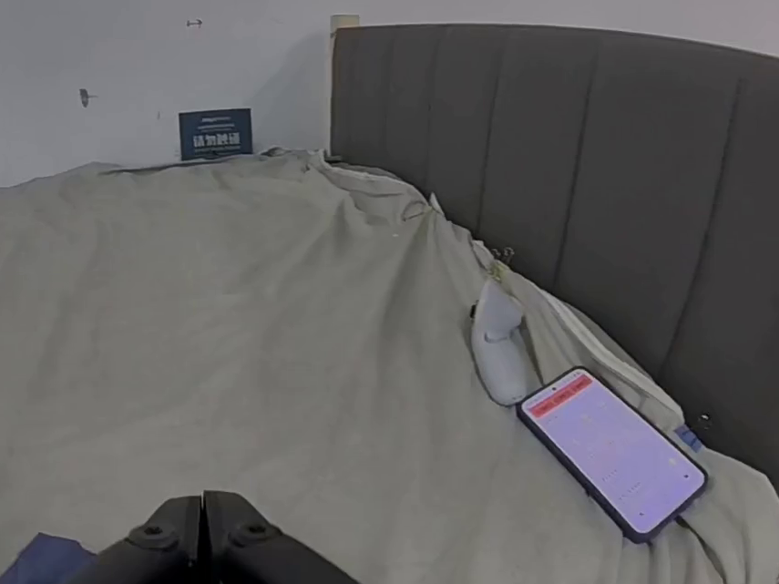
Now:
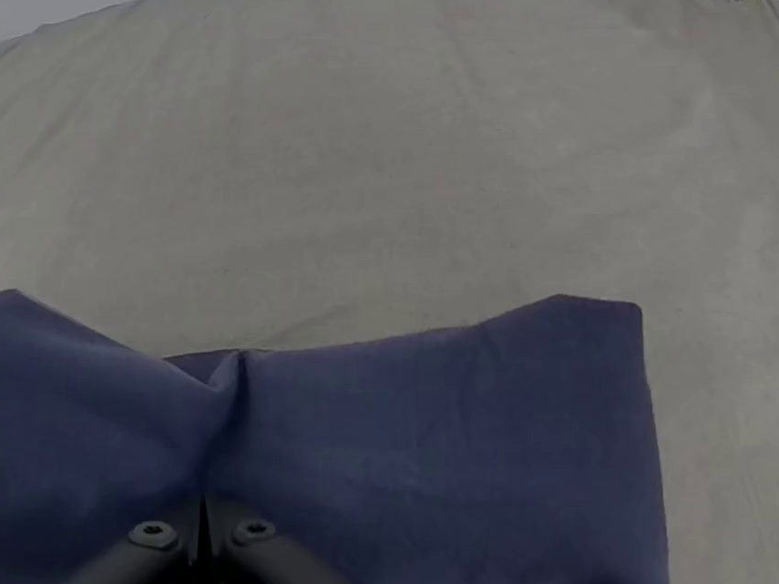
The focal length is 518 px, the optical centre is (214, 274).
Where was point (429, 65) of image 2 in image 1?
[29, 346]
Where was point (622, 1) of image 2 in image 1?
[255, 251]
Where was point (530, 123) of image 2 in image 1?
[52, 409]
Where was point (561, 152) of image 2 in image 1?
[53, 436]
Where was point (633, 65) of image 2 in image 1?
[187, 340]
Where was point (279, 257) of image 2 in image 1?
out of view
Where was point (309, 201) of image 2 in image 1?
out of view
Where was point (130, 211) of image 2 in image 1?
out of view
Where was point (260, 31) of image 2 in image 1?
out of view
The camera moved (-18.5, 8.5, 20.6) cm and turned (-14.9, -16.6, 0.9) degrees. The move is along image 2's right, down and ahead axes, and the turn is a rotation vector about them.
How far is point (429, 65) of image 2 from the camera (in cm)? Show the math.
Same point in image 1: (29, 346)
Lens distortion: too large to triangulate
Depth by eye ≈ 32.3 cm
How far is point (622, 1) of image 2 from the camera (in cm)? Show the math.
Same point in image 1: (255, 251)
Lens distortion: too large to triangulate
Depth by eye ≈ 36.8 cm
